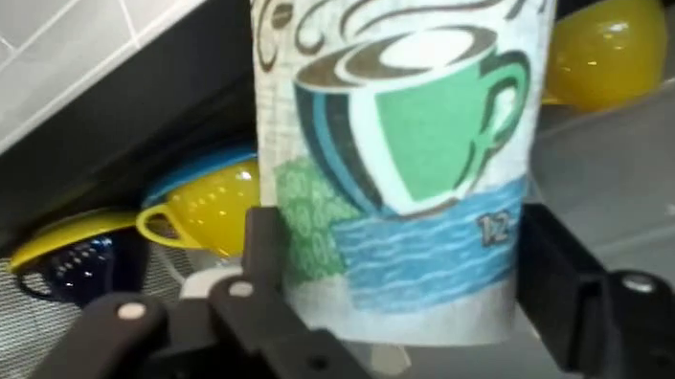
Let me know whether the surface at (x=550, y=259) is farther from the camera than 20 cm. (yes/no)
no
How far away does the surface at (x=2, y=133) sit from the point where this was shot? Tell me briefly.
Roughly 108.7 cm from the viewpoint.
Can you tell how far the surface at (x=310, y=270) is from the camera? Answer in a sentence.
The camera is 15.2 cm from the surface at (x=310, y=270).
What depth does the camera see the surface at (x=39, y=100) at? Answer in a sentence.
The surface at (x=39, y=100) sits about 102.4 cm away.
